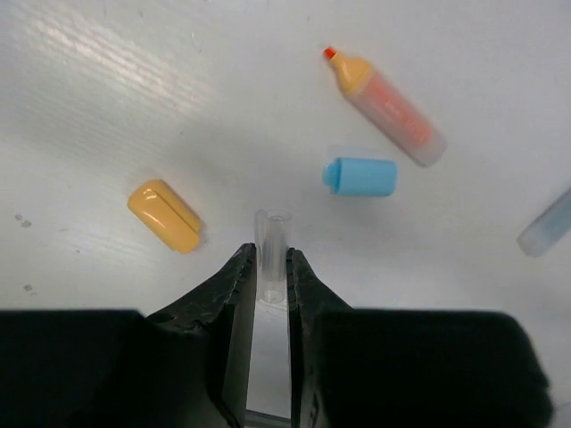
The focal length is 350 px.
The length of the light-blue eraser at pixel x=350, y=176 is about 4.7 cm.
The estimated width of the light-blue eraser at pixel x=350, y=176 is 2.3 cm.
